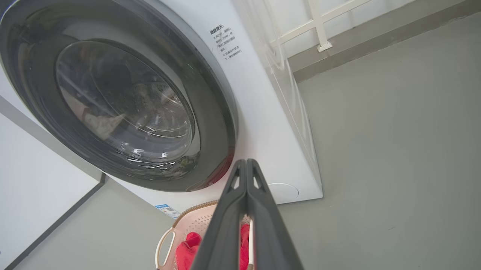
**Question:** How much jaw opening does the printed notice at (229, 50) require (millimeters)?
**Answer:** 30 mm

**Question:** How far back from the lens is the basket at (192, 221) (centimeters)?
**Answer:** 53.4 cm

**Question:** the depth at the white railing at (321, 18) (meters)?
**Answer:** 0.858 m

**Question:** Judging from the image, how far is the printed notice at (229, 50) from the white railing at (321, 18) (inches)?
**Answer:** 33.1 in

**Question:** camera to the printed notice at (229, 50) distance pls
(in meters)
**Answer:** 0.261 m

